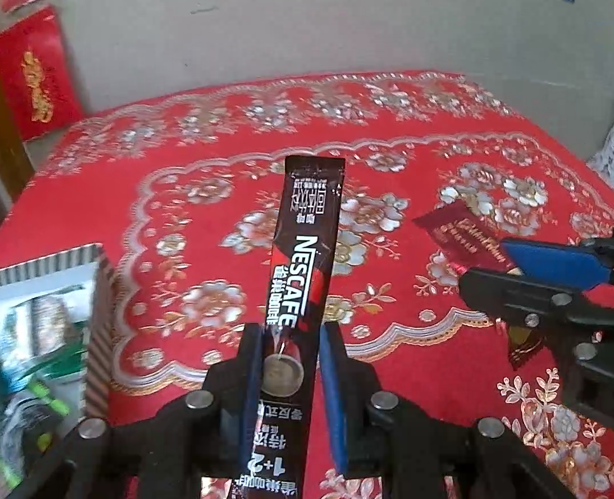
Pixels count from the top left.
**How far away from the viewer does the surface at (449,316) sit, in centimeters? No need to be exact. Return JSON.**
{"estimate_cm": 24}

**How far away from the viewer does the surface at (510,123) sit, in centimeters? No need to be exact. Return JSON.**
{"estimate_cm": 48}

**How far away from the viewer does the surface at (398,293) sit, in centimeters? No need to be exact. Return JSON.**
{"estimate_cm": 26}

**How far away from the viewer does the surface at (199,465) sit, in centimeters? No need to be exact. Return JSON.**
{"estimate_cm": 6}

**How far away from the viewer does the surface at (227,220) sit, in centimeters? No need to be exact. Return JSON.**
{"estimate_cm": 32}

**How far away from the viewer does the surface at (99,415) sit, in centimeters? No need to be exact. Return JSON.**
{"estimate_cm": 17}

